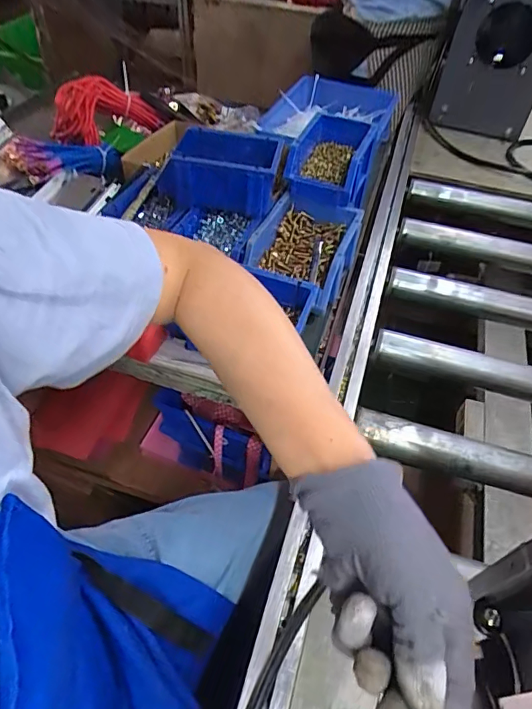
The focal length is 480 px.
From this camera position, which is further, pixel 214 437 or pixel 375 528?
pixel 214 437

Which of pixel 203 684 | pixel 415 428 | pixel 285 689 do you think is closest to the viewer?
pixel 285 689

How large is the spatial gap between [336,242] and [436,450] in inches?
12.44

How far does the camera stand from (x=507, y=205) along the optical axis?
36.55 inches

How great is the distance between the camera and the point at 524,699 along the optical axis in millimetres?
353

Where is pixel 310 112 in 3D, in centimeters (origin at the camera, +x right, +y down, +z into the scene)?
(9.0, -48.7, 97.0)

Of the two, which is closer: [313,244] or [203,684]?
[203,684]

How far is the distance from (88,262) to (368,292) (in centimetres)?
52.7

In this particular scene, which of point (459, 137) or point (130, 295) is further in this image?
point (459, 137)

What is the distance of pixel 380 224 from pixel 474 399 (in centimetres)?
38.8

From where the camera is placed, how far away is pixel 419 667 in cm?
24.2

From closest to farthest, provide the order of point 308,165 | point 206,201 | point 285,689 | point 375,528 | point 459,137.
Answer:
point 375,528, point 285,689, point 206,201, point 308,165, point 459,137

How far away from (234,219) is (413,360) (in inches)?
12.80

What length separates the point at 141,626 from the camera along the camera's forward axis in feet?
1.527

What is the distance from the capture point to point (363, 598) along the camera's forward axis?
25.8 centimetres

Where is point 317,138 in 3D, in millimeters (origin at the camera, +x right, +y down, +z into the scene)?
(83, -344, 768)

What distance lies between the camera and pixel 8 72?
185.2 cm

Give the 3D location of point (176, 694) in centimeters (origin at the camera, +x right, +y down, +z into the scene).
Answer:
(-8.8, 33.5, 47.5)

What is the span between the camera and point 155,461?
0.884m

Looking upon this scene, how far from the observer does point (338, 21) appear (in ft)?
4.463

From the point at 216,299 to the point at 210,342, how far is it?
0.033 metres

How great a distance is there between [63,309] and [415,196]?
85.8 centimetres

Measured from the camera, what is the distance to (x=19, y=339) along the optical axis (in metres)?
0.261
